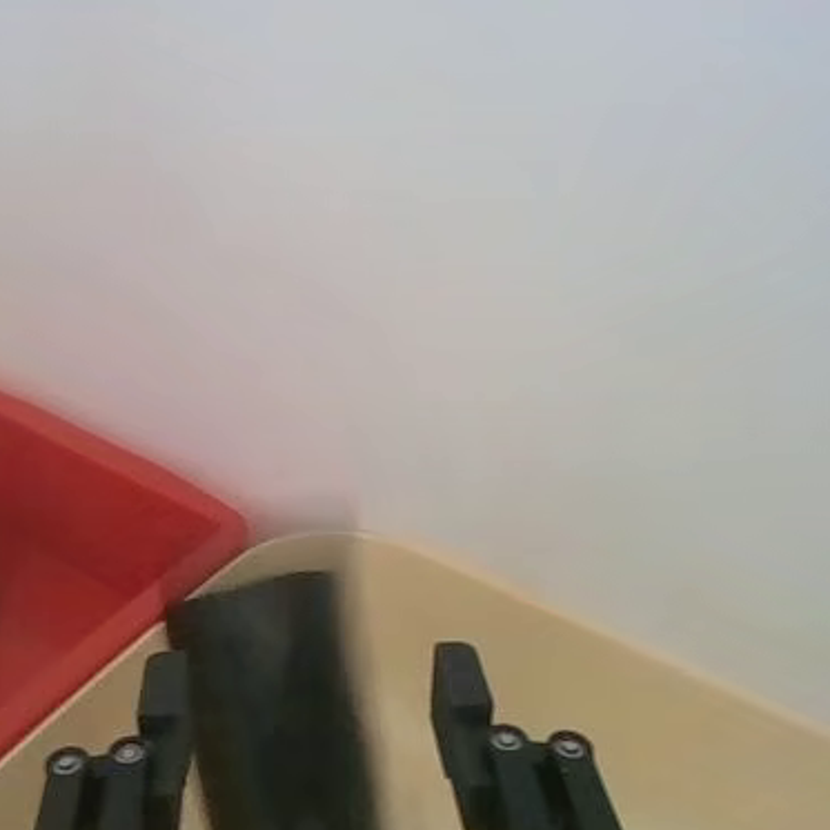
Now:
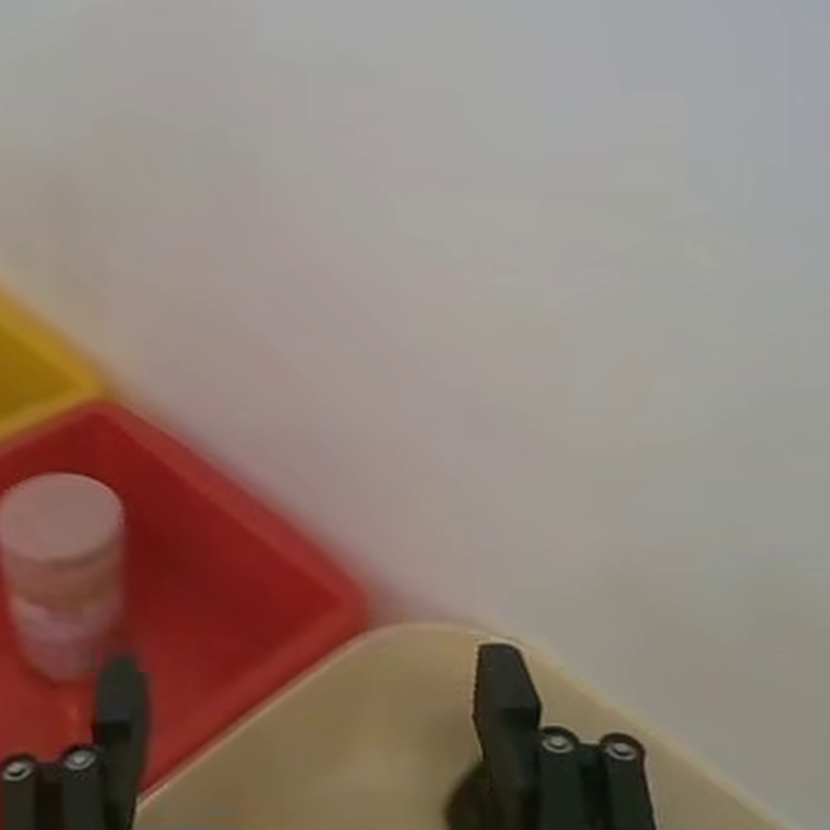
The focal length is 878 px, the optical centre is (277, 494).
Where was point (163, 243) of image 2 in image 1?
out of view
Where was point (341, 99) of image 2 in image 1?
[178, 12]
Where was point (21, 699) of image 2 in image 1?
out of view
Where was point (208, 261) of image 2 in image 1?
[47, 205]
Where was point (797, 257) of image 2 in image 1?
[615, 100]
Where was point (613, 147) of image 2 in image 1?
[443, 23]
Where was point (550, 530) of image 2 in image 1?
[417, 421]
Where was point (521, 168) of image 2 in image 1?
[360, 56]
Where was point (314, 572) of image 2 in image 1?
[190, 503]
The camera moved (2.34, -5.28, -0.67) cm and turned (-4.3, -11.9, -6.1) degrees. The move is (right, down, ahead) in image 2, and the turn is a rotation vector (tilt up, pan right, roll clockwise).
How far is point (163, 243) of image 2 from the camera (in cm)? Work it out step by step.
Same point in image 1: out of view, so can't triangulate
Depth by eye ≈ 37.5 cm
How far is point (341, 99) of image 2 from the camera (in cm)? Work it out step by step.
Same point in image 1: (178, 12)
Lens distortion: small
Corrected for the turn = (178, 12) rotated by (4.3, 11.9, 6.1) degrees = (419, -78)
Parallax in y = -78 - 99 = -177 px
Pixels from centre = -78 - 494 = -572 px
Depth = (focal length * move down - pixels from centre * move ahead) / parallax = (878 * (-5.28) - (-572) * (-0.67)) / (-177) = (-4635.84 - 383.24) / (-177) = -5019.08 / (-177) = 28.4 cm
